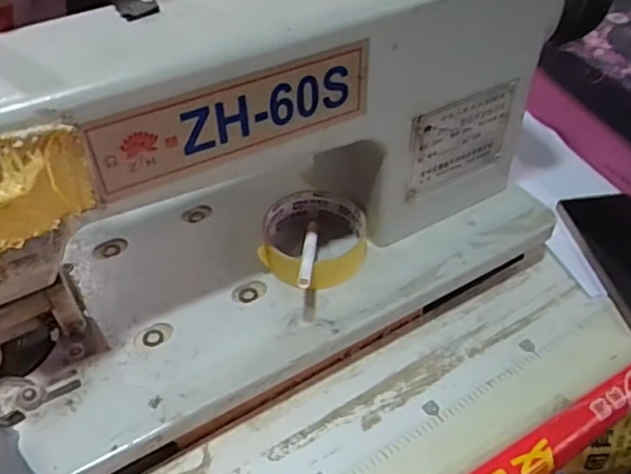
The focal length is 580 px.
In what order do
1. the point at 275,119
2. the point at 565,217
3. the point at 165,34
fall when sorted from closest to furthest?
the point at 165,34
the point at 275,119
the point at 565,217

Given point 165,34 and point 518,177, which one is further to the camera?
point 518,177

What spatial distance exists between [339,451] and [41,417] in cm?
19.8

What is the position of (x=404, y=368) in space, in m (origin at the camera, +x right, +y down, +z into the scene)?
(0.070, 0.103, 0.451)

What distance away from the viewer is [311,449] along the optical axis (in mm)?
404

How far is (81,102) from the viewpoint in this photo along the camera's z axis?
10.55 inches

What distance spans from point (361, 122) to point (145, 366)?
8.58 inches

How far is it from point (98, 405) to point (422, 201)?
27.7cm

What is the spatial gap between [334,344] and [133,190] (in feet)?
0.585

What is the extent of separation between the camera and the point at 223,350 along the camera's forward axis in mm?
396

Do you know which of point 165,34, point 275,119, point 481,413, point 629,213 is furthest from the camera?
point 629,213

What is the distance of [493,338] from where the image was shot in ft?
1.535

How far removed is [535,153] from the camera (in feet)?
2.097

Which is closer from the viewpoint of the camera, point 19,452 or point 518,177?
point 19,452

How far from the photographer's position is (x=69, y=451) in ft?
1.150

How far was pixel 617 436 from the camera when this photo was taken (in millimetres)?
609

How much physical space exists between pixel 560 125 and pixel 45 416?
0.576m

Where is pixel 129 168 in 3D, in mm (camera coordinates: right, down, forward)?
(-98, -36, 302)

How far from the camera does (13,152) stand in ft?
0.861

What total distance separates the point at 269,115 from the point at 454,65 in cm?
14.0

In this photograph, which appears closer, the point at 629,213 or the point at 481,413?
the point at 481,413

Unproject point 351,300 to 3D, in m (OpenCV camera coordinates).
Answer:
(0.027, 0.047, 0.427)

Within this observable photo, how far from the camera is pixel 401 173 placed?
425mm
